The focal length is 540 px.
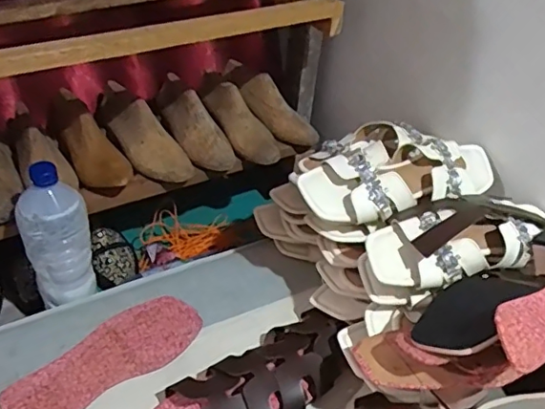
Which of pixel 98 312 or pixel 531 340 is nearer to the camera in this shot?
pixel 531 340

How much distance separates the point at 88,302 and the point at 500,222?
53.3cm

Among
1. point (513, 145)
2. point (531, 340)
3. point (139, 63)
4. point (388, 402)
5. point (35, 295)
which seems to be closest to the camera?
point (531, 340)

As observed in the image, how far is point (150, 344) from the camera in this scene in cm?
67.5

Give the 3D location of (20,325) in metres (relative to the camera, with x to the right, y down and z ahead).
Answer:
(-0.324, 0.155, 0.700)

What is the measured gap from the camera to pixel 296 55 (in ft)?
3.40

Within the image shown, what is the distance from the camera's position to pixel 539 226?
0.64 metres

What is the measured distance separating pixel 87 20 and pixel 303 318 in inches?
21.67

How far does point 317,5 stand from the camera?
0.81 metres

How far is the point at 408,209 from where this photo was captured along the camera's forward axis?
644mm

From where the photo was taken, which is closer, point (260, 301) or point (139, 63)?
point (260, 301)

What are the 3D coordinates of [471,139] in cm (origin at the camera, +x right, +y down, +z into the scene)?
(28.4, -9.4, 77.5)

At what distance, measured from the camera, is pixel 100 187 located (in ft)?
2.63

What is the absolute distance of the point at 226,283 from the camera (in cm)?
77.8

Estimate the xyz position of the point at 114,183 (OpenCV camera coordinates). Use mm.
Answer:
(-229, -30, 785)

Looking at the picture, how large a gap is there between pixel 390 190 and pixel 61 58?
0.42 metres

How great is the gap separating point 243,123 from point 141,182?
204mm

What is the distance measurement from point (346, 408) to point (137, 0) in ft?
2.14

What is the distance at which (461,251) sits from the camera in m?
0.58

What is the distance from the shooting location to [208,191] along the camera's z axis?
117.9cm

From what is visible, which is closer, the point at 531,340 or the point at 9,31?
the point at 531,340

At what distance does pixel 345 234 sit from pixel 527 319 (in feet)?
0.79

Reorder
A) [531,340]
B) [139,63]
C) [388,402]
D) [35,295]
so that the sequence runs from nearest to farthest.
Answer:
[531,340] → [388,402] → [35,295] → [139,63]
